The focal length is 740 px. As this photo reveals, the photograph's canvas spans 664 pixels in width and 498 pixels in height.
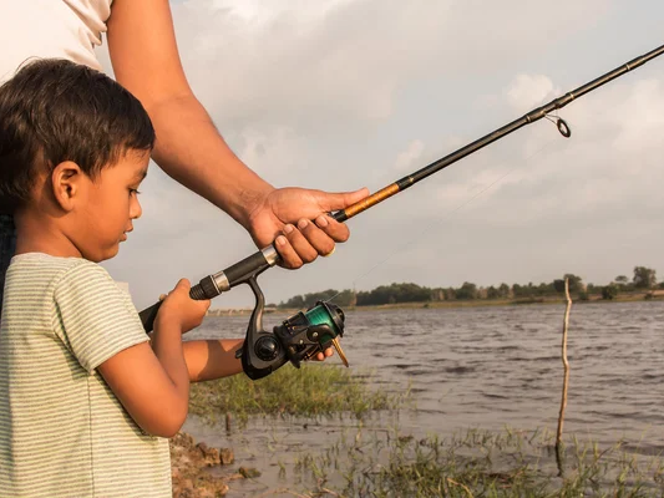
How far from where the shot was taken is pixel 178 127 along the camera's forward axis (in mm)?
2462

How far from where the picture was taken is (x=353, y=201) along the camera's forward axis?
2.70 m

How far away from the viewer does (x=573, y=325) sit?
3286cm

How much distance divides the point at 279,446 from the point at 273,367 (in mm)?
6072

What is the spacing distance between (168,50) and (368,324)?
44.7 metres

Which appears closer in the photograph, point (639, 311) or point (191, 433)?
point (191, 433)

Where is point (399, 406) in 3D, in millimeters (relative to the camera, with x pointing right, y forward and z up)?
(988, 10888, -2317)

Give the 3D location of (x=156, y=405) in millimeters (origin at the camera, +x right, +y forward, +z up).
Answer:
(-399, 1675, -355)

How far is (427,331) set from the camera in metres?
33.9

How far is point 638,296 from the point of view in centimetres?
5903

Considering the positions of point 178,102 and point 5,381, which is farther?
point 178,102

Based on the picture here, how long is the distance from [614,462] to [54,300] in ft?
23.6

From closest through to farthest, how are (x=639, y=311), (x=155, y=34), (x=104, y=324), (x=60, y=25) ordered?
(x=104, y=324) → (x=60, y=25) → (x=155, y=34) → (x=639, y=311)

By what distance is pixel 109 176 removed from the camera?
5.94 ft

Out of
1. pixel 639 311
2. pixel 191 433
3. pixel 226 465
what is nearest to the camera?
pixel 226 465

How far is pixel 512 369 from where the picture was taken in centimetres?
1705

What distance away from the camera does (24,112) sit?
5.72ft

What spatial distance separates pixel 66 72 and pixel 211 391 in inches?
428

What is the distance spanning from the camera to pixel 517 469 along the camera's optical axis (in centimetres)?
677

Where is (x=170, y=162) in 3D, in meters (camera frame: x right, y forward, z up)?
(-0.55, 2.50, 0.29)

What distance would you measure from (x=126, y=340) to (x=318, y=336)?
0.79 m

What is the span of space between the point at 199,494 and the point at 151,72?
434 centimetres

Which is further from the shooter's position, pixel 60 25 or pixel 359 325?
pixel 359 325
